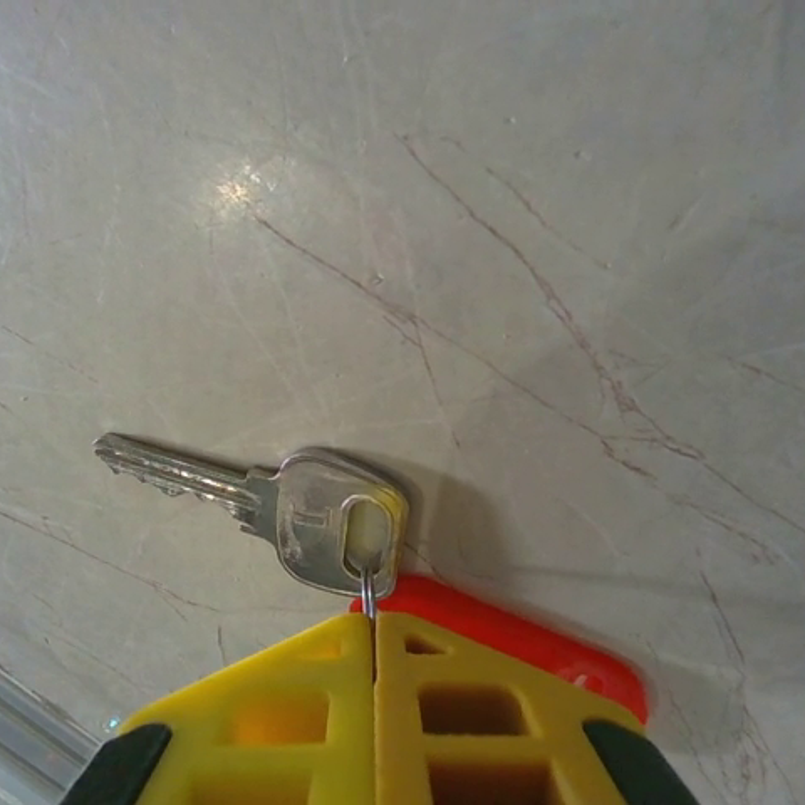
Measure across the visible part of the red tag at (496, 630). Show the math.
True size ≈ 4.2 cm
Opposite edges: (398, 588), (648, 697)
Size in pixels = √((648 − 398)² + (697 − 588)²) = 273 px
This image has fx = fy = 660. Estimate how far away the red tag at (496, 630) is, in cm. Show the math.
Depth = focal length × true size / size in pixels = 660 × 4.2 / 273 = 10.2 cm
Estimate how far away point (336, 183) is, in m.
0.072
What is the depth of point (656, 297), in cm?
6.8
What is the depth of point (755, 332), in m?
0.066
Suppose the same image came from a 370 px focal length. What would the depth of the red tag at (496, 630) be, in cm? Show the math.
Depth = focal length × true size / size in pixels = 370 × 4.2 / 273 = 5.7 cm
